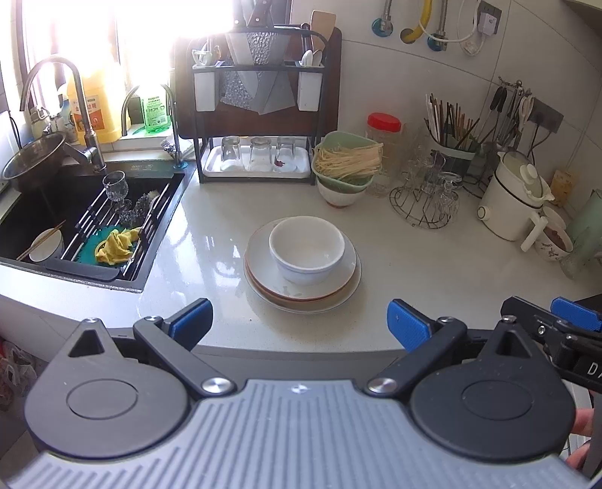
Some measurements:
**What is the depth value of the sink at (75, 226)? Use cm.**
The sink at (75, 226) appears at a camera distance of 54 cm.

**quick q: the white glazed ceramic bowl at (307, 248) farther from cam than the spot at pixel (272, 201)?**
no

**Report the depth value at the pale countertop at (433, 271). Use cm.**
The depth of the pale countertop at (433, 271) is 53 cm.

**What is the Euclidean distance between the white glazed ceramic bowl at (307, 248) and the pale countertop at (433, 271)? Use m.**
The pale countertop at (433, 271) lies at a distance from the white glazed ceramic bowl at (307, 248) of about 0.27 m.

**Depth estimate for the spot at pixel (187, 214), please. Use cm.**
The spot at pixel (187, 214) is at a depth of 59 cm.

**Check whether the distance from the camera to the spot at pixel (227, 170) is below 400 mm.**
no

